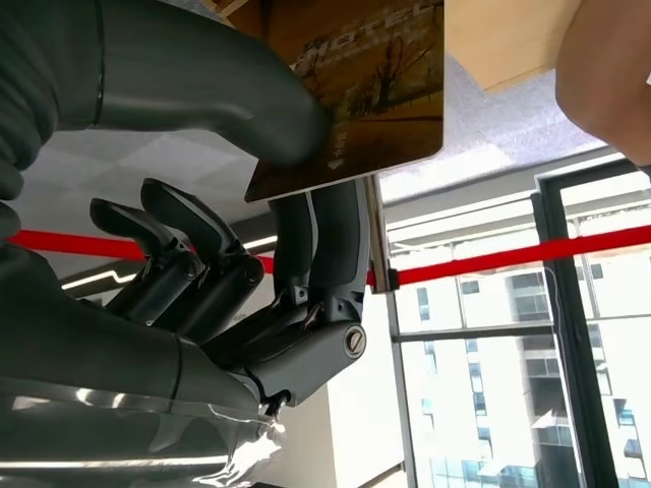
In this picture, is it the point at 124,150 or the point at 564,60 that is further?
the point at 124,150

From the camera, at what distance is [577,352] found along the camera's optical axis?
121.30 inches

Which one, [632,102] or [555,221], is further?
[555,221]

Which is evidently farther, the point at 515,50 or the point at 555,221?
the point at 555,221

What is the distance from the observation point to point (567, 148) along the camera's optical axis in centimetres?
266.7

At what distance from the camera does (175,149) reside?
7.153ft

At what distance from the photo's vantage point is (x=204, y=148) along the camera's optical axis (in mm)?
2212

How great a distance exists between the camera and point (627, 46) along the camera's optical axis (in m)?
0.365

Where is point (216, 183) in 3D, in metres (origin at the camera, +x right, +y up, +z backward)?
(-0.669, 0.368, -2.637)

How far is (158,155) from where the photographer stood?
2.206m

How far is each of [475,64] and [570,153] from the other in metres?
2.683

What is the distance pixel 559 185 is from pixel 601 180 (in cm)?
22.8

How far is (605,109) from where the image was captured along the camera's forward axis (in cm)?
43.5

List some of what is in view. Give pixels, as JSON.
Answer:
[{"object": "brown pictured card", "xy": [365, 92]}]

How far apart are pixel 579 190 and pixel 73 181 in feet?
10.293

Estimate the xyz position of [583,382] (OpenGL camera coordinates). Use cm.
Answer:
(172.6, -93.4, -302.5)

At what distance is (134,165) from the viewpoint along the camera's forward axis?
90.23 inches

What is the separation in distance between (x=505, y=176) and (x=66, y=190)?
9.132 ft
